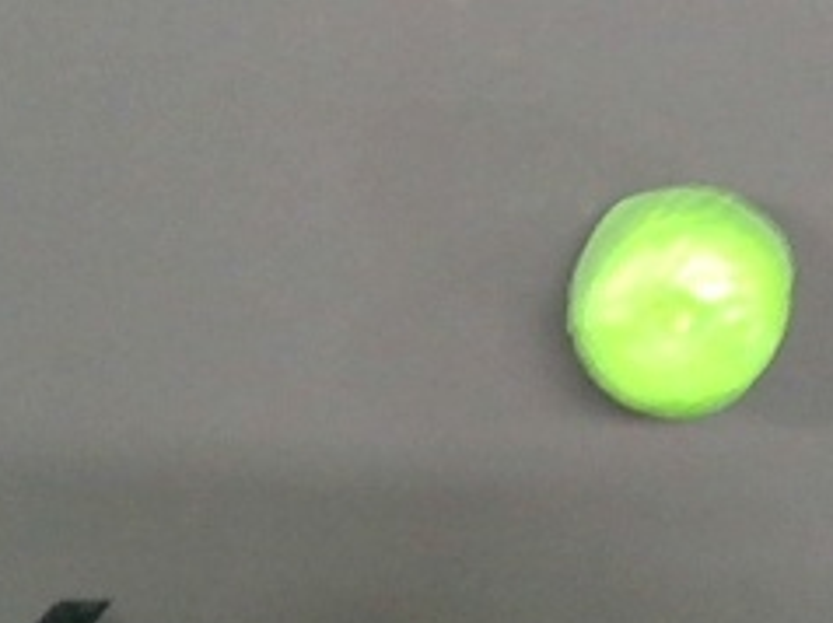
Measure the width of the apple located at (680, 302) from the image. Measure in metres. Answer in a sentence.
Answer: The apple located at (680, 302) has a width of 0.069 metres.
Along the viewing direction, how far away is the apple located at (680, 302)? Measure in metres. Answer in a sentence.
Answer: The apple located at (680, 302) sits 0.409 metres from the camera.
